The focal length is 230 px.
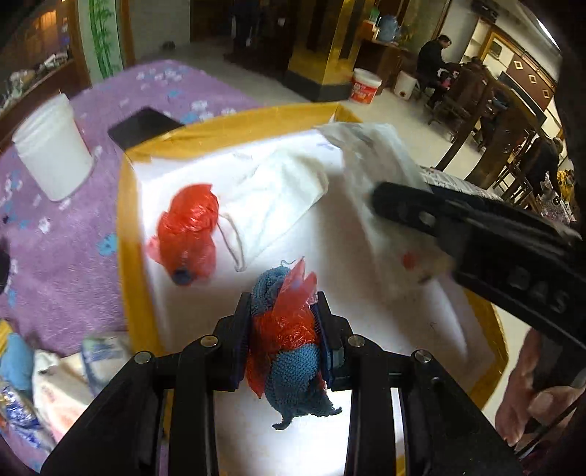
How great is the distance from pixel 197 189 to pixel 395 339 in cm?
18.3

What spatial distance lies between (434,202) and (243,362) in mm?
104

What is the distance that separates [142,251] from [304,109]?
20.8 centimetres

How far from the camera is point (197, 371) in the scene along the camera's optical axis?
5.9 centimetres

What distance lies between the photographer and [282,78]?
1914 millimetres

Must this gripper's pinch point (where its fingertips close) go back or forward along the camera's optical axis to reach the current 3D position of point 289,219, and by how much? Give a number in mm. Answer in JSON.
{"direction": "forward", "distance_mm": 44}

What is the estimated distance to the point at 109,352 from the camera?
0.391 ft

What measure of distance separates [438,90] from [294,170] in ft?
12.007

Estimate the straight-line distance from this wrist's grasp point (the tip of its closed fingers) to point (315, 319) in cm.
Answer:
3.9

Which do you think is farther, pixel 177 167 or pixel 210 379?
pixel 177 167

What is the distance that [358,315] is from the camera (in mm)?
153

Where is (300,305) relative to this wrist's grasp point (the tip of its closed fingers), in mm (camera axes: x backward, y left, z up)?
(35, -8, 7)

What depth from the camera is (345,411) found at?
0.120 m

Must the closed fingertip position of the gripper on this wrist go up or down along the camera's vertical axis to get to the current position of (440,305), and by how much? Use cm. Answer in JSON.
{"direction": "down", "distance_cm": 2.3}

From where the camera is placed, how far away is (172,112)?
10.13 inches

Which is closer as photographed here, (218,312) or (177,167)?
(218,312)

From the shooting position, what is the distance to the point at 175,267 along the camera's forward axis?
0.137m

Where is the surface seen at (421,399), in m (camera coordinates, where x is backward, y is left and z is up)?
(-0.044, -0.041, -0.046)

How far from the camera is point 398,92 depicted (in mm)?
2408

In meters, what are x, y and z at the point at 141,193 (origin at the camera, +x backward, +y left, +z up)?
(-0.181, 0.131, 0.045)

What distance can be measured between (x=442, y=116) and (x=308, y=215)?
11.227 feet

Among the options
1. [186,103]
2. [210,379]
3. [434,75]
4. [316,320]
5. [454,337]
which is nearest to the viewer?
[210,379]

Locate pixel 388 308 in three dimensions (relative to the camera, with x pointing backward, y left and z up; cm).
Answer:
(-15.7, -8.4, -5.2)

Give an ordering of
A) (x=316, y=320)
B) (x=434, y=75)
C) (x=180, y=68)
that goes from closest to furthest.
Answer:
(x=316, y=320), (x=180, y=68), (x=434, y=75)

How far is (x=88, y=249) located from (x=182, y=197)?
0.378 ft

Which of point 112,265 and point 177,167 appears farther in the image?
point 177,167

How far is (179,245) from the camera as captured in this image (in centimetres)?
13.5
